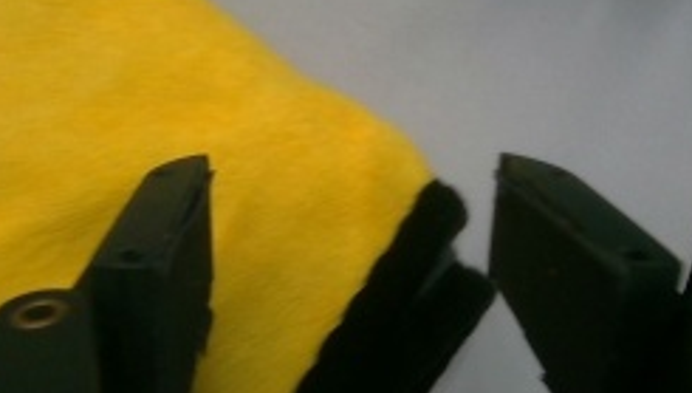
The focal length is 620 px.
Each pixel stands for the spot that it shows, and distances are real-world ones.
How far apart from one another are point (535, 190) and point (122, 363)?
0.062 meters

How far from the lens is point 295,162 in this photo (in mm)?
140

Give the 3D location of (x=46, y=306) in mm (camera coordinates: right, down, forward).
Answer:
(-33, 12, 65)

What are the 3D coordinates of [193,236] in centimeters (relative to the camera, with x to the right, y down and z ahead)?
(-2.1, 0.5, 8.3)

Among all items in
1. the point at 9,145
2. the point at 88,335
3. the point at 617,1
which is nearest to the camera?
the point at 88,335

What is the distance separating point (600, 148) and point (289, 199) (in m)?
0.100

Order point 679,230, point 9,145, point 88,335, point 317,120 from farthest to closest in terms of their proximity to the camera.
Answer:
point 679,230, point 317,120, point 9,145, point 88,335

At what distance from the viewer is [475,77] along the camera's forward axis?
0.187 m

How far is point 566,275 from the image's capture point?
0.272 feet

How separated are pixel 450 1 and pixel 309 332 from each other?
122 millimetres

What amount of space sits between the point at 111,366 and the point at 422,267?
0.090m

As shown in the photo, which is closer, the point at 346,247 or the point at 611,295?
the point at 611,295

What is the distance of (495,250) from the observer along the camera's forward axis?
103 millimetres

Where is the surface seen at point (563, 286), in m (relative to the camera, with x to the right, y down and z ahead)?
(0.028, 0.012, 0.083)

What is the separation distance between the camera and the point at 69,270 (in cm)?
11.7

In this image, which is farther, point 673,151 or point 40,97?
point 673,151

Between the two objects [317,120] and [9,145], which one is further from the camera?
[317,120]

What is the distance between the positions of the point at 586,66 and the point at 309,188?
110 millimetres

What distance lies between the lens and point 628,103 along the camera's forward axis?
0.196 meters

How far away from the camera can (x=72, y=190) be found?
12.3 cm

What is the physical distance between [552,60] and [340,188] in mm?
95

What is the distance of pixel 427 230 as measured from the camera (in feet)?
0.493

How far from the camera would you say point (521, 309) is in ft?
0.312
